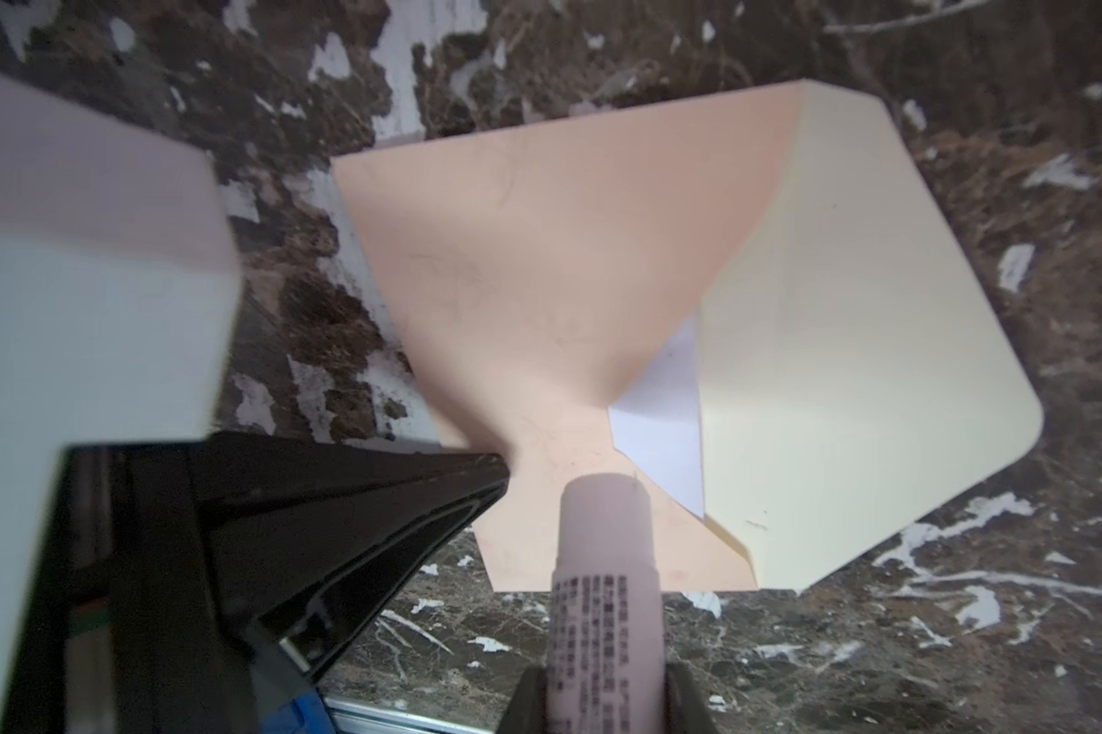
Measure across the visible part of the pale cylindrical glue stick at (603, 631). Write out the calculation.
Real span: about 2.3 cm
Edges: (549, 631), (663, 631)
Apparent span = 663 - 549 = 114 px
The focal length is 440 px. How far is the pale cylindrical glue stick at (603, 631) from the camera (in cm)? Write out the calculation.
Depth = focal length * real span / apparent span = 440 * 2.3 / 114 = 8.9 cm
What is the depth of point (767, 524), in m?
0.157
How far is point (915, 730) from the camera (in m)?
0.220
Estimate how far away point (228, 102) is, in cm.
10.9
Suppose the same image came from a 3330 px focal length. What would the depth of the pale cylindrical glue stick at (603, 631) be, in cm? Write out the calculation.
Depth = focal length * real span / apparent span = 3330 * 2.3 / 114 = 67.2 cm
